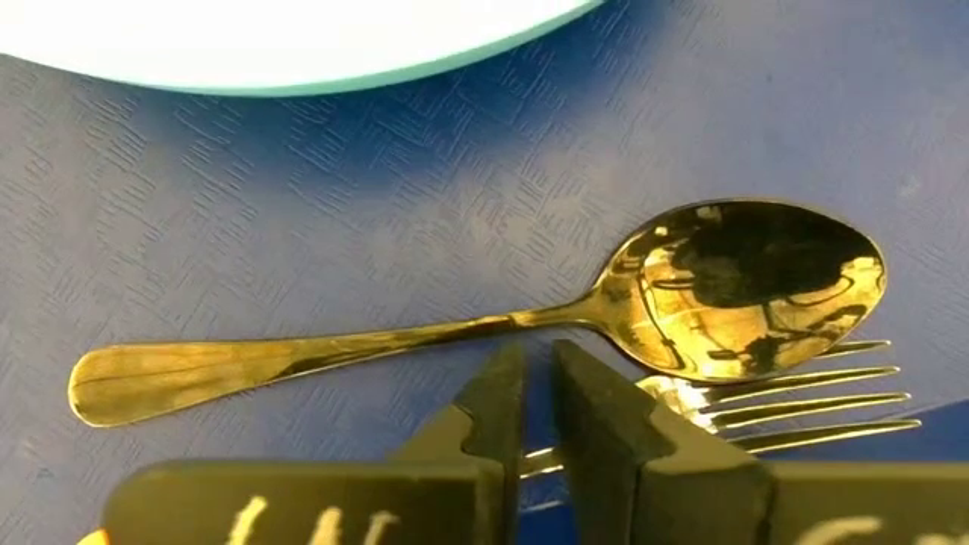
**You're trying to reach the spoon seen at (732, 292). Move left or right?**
Right, I think.

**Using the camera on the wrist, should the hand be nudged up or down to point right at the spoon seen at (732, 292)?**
Up, in its own frame.

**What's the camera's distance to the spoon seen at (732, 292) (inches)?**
I'd say 4.2 in.

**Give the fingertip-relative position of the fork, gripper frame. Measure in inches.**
You'd move 1.3 in to the right, 0.3 in down and 0.2 in back.

